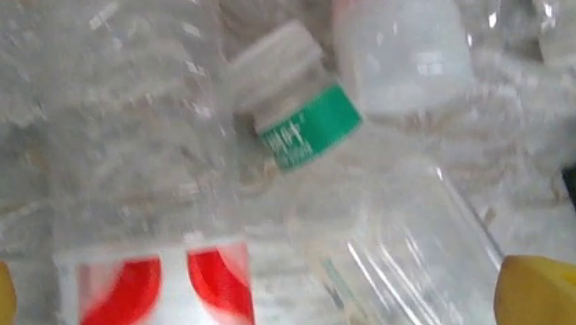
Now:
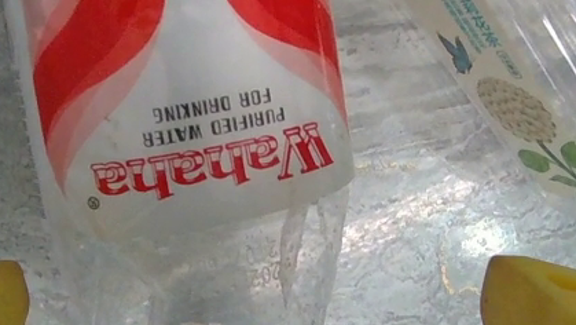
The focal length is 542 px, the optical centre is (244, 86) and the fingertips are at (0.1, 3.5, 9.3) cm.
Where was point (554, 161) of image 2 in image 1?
out of view
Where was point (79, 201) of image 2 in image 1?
out of view
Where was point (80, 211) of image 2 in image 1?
out of view
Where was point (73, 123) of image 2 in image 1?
out of view
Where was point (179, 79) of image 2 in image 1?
out of view
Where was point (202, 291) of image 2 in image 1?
out of view
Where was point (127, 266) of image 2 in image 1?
out of view
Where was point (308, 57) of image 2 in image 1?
[236, 319]
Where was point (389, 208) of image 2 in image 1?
out of view
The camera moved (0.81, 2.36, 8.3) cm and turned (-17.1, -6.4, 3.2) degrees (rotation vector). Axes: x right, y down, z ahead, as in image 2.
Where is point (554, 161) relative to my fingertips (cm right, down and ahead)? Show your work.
Same point in image 1: out of view, so can't triangulate
Depth by eye ~ 13.9 cm
Right of the camera ~ 8.1 cm
Down from the camera ~ 2.0 cm
From the fingertips = (right, down, depth) - fingertips = (8.1, 2.0, 13.9) - (0.1, 3.5, 9.3) = (8.0, -1.5, 4.6) cm
Between the fingers? no
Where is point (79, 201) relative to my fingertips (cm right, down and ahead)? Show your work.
Same point in image 1: out of view, so can't triangulate
Depth by eye ~ 8.8 cm
Right of the camera = (x - centre x) * depth / focal length = (79 - 244) * 8.8 / 542 = -2.7 cm
Down from the camera = (y - centre y) * depth / focal length = (201 - 86) * 8.8 / 542 = 1.9 cm
From the fingertips = (right, down, depth) - fingertips = (-2.7, 1.9, 8.8) - (0.1, 3.5, 9.3) = (-2.8, -1.6, -0.5) cm
Between the fingers? maybe
